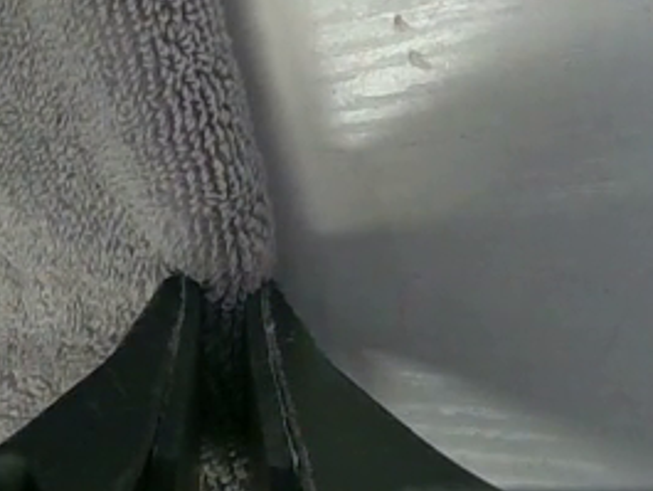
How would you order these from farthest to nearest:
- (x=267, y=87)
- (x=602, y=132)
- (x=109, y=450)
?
1. (x=267, y=87)
2. (x=602, y=132)
3. (x=109, y=450)

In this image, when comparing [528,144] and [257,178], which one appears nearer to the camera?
[528,144]

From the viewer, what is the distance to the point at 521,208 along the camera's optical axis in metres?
0.130

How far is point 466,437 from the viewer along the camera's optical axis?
6.01 inches

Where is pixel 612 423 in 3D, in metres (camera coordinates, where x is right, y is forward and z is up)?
(0.039, 0.138, -0.024)

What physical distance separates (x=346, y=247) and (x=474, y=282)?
2.0cm

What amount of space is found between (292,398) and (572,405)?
0.188 feet

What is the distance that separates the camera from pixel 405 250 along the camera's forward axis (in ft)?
0.466

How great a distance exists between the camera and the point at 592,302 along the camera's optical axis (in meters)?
0.131

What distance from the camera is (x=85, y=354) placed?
0.567 ft

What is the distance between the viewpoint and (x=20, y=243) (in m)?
0.169

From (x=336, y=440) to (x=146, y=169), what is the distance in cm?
7.6

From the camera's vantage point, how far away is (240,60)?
14.1 centimetres

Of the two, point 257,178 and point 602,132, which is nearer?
point 602,132

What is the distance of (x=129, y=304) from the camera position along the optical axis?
6.41 inches

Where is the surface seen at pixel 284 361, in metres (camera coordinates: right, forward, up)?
(-0.005, 0.109, -0.013)

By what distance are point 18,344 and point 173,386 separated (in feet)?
0.295

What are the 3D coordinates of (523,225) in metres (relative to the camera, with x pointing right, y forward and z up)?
(0.026, 0.131, 0.003)

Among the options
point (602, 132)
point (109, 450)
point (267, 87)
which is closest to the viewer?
point (109, 450)

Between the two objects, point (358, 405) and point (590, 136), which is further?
point (590, 136)

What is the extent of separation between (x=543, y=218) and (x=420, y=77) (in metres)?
0.024

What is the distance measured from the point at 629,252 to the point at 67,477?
78 mm

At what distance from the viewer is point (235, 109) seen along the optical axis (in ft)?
0.466
